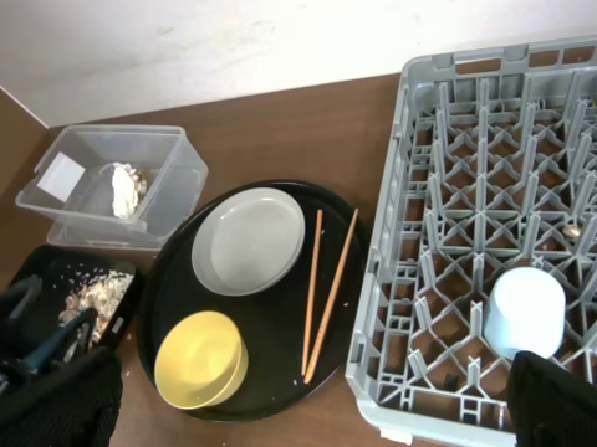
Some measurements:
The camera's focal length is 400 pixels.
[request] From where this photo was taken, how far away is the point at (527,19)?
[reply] Approximately 61.7 centimetres.
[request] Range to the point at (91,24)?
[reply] Looks like 79.2 centimetres.
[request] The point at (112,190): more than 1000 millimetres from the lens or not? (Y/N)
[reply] N
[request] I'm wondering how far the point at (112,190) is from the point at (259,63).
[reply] 39.1 centimetres
